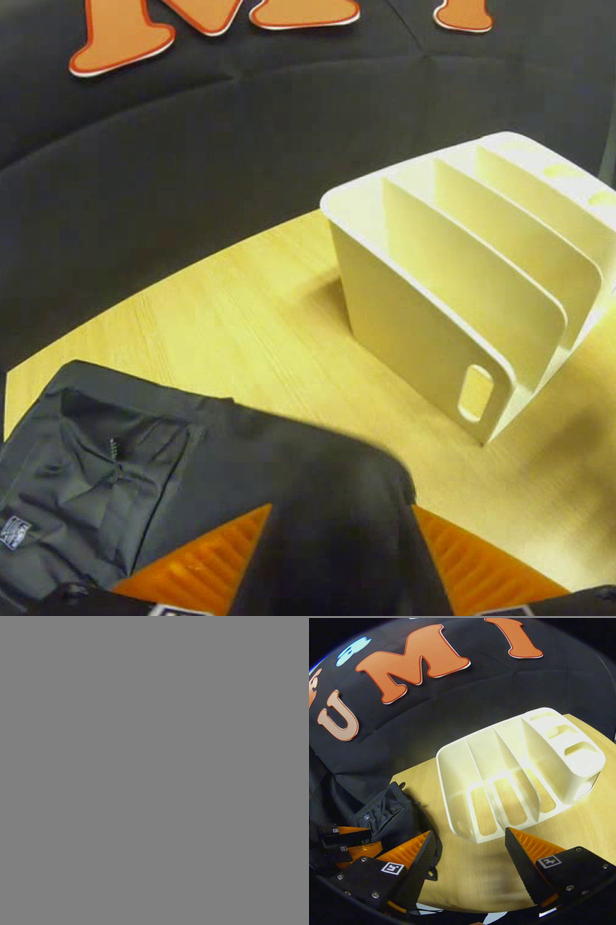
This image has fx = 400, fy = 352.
**At what distance from the camera does the schoolbag located at column 126, row 490 appear (millimetres)?**
278 millimetres

**At what distance from the camera does the wooden desk located at column 234, row 319 appear (millimetres)?**
524 millimetres

**At what distance from the camera does the cream bookshelf located at column 483, row 282 appear (millimetres)?**
333 millimetres

**At what distance from the camera does pixel column 446, row 84 appear (millimetres)?**
575 millimetres

**At what distance from the camera does pixel column 176, row 358 appear (millimetres)?**
493 millimetres

